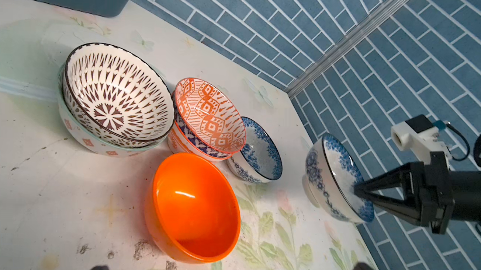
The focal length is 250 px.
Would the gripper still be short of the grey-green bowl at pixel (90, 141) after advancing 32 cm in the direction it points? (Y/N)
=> N
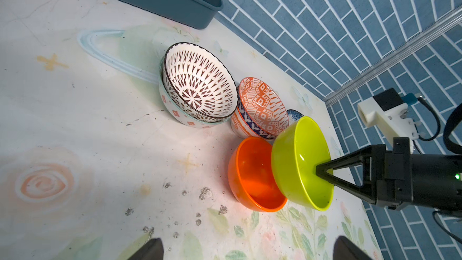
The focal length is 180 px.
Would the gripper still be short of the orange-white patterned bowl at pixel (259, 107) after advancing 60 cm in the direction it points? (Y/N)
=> N
